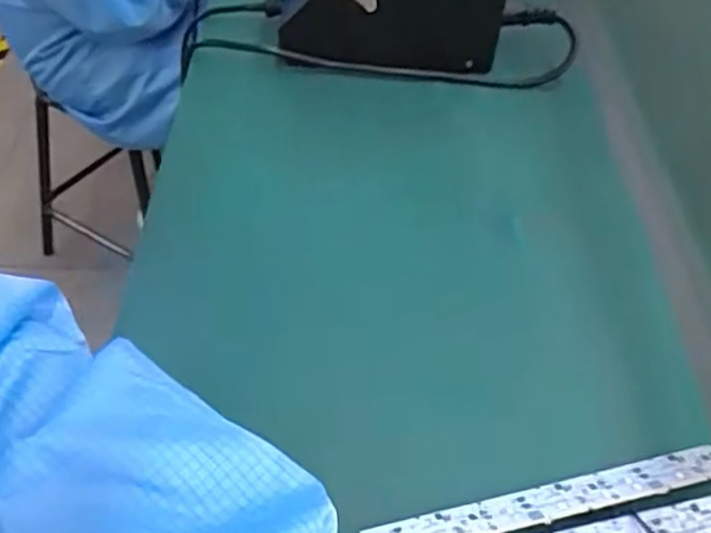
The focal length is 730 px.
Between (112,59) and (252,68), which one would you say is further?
(112,59)

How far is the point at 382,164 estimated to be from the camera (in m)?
0.710

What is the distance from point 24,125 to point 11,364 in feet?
5.822

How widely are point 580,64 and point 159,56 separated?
56.8 cm

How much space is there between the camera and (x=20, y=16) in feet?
3.399

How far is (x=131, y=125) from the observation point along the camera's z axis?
1.071 meters

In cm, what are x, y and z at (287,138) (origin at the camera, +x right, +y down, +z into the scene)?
(-6.8, -12.4, 70.7)

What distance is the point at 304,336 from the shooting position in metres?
0.841

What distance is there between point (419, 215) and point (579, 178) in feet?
0.500

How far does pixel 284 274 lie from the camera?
31.72 inches

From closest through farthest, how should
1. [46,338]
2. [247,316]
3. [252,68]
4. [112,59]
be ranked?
[46,338], [252,68], [247,316], [112,59]

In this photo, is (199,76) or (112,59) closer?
(199,76)

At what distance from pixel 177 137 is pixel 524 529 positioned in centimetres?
51.5

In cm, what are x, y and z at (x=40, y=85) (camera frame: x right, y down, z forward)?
(-49.8, -28.5, 111.8)

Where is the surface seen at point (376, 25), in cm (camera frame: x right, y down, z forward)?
(1.5, -20.8, 64.3)

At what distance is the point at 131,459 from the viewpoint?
30.1 cm

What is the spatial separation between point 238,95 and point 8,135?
1.492 metres

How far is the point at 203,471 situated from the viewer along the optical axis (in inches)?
12.22

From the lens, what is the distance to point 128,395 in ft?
1.076

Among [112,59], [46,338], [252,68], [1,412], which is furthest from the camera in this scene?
[112,59]

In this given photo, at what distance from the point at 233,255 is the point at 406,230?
0.193 m

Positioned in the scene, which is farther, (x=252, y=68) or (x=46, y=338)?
(x=252, y=68)

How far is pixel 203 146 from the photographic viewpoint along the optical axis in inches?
28.45
